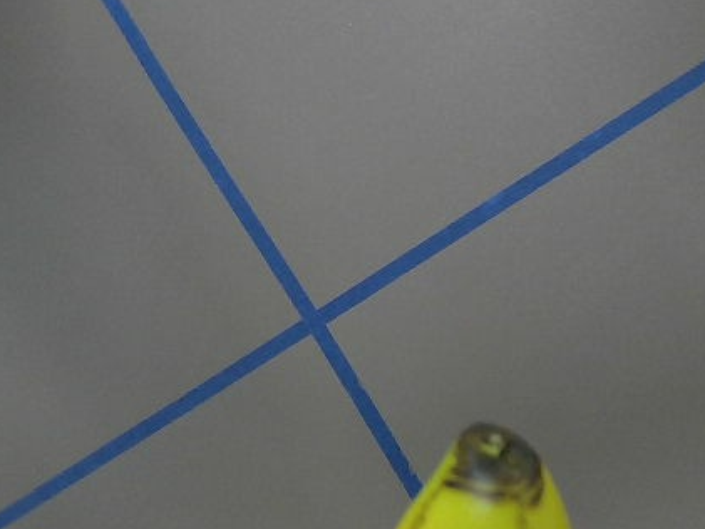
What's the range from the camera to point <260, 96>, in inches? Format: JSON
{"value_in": 18}
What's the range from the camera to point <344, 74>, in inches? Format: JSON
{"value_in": 18}
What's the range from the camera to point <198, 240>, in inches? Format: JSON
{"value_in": 18}
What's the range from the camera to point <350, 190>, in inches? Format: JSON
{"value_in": 18}
